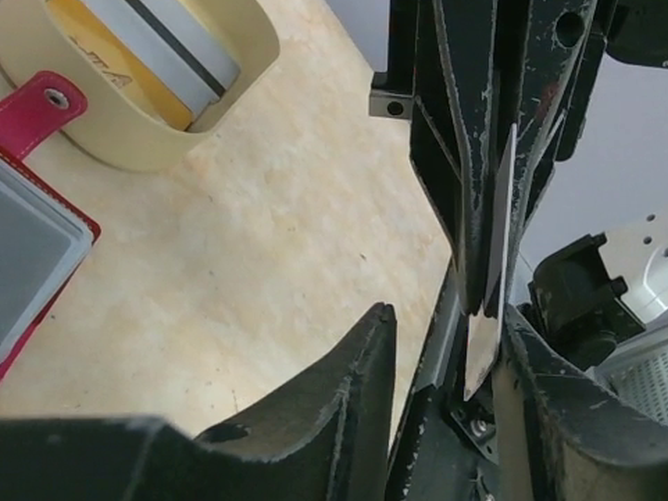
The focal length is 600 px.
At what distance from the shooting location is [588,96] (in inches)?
7.52

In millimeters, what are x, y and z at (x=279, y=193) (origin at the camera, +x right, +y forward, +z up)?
(-35, 419, 39)

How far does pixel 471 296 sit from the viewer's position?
16.0cm

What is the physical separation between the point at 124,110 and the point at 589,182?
0.618m

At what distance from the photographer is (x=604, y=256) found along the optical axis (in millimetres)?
436

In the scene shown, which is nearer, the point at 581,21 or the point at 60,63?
the point at 581,21

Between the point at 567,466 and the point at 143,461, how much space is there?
0.035m

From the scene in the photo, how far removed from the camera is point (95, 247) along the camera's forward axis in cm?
28.5

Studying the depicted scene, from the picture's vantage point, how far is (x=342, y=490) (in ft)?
0.224

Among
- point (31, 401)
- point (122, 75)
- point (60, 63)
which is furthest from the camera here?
point (122, 75)

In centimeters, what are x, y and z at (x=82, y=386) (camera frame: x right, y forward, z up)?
(-9.4, 25.1, -5.2)

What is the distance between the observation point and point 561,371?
0.305ft

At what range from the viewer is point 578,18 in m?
0.152

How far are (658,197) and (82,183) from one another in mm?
669

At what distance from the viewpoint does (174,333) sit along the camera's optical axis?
0.296 meters

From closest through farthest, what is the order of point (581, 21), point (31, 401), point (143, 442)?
point (143, 442) < point (581, 21) < point (31, 401)

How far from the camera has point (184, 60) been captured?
0.389 meters

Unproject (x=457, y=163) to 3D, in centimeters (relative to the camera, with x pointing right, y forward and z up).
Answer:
(3.6, 16.9, 2.5)

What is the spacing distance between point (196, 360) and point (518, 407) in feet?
0.761

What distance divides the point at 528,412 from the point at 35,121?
25.5cm

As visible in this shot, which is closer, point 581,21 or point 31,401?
point 581,21

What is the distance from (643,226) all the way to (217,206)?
0.306 m

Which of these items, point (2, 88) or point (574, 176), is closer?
point (2, 88)
